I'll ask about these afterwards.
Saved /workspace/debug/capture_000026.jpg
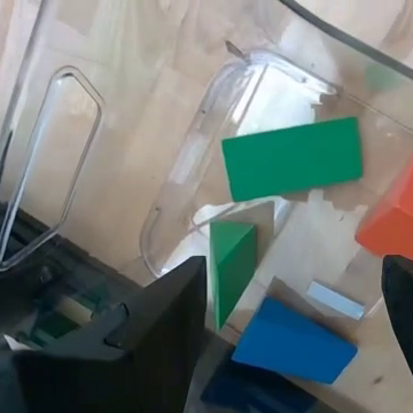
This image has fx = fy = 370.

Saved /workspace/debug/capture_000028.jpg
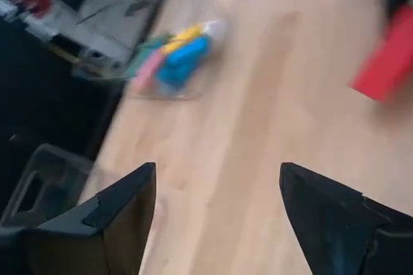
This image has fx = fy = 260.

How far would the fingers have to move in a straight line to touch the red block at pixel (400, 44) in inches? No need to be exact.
7

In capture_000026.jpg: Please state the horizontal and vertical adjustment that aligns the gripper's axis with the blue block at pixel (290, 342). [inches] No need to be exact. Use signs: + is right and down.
[0, 4]

